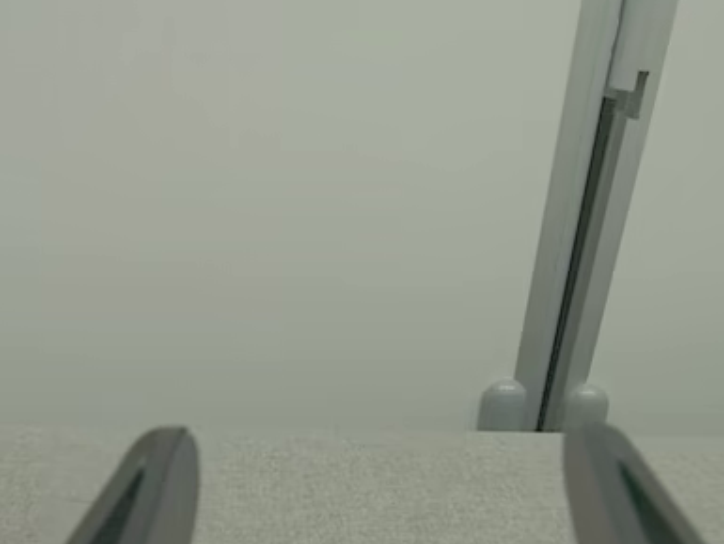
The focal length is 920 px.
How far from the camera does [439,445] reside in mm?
444

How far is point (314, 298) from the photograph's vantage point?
73.7 cm

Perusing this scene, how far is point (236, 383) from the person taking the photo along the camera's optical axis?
757 millimetres

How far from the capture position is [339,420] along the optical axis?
2.532ft

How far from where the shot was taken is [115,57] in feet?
2.17

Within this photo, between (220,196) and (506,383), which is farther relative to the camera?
(506,383)

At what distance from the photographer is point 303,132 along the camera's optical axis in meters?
0.69

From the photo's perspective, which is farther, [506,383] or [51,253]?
[506,383]

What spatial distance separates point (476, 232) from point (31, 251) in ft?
1.10

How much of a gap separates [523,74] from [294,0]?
0.564ft

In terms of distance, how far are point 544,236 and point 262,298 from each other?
0.748 ft

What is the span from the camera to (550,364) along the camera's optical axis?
0.80m

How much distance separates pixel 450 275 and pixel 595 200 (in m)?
0.13

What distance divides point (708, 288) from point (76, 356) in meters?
0.52

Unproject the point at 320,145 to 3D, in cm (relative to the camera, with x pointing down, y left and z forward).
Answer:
(-9.0, 2.9, 69.5)

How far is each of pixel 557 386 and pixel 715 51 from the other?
29.6 centimetres

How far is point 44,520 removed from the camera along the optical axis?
348 mm

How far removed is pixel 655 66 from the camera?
699 mm

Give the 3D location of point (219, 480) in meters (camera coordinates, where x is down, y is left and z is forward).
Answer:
(0.089, 0.061, 0.389)

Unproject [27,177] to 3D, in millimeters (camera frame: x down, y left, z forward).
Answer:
(-66, 239, 683)
